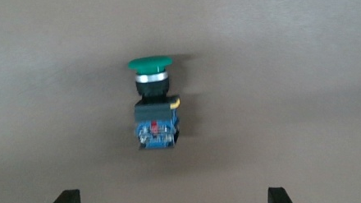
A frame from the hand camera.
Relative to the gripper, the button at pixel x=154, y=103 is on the left.
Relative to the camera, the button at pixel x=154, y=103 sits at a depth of 11.2 inches.
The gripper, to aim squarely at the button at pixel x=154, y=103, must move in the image up.
